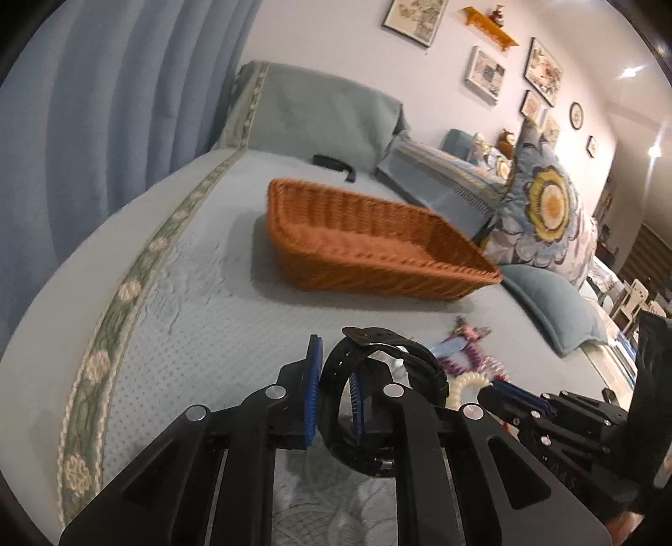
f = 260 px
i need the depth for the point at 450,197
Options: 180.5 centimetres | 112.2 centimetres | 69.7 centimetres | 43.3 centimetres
69.7 centimetres
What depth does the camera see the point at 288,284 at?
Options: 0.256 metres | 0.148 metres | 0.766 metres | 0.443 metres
0.256 metres
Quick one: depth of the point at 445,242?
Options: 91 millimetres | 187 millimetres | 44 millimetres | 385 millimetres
385 millimetres
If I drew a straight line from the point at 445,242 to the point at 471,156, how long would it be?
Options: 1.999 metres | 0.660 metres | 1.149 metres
1.149 metres
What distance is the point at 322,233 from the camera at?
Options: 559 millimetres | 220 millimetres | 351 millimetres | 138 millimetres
351 millimetres
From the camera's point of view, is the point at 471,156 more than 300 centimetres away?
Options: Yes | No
No
